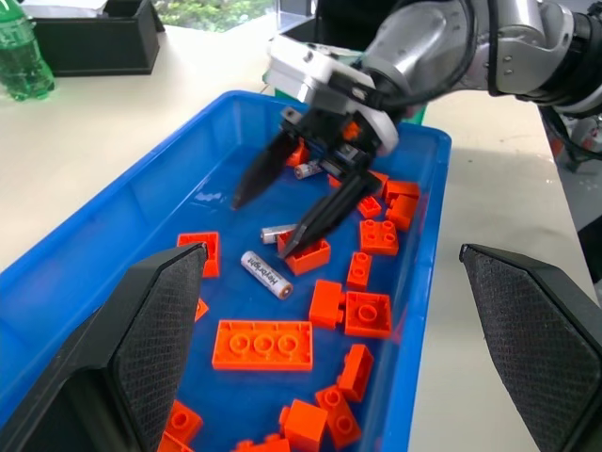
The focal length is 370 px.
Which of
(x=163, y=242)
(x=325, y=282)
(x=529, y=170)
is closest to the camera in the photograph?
(x=325, y=282)

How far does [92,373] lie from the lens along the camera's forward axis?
0.181ft

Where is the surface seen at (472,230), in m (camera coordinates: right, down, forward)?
(0.152, 0.002, 0.331)

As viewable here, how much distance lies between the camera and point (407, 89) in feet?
0.795

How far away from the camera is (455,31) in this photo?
0.758ft

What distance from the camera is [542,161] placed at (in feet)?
1.415

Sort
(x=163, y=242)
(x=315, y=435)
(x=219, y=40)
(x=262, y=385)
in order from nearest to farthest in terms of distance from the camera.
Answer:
(x=315, y=435), (x=262, y=385), (x=163, y=242), (x=219, y=40)

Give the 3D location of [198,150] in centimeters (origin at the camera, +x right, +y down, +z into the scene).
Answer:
(-9.6, -7.2, 34.1)

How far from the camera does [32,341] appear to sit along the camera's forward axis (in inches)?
8.68

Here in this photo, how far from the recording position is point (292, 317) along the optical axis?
0.252m

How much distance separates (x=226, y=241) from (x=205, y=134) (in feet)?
0.366

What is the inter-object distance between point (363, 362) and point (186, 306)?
0.524ft

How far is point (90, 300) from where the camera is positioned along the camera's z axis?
256mm

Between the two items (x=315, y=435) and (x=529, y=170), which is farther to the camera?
(x=529, y=170)

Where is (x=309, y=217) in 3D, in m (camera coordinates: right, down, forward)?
(0.005, -0.007, 0.259)

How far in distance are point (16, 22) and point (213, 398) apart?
500 mm

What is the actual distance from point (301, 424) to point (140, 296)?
0.144 m

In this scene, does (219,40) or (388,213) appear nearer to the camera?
(388,213)

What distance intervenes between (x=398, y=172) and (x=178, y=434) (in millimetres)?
287

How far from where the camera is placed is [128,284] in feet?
0.235

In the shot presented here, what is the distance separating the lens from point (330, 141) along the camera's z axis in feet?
0.826

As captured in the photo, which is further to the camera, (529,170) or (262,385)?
(529,170)

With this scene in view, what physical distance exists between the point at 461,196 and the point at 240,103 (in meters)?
0.242
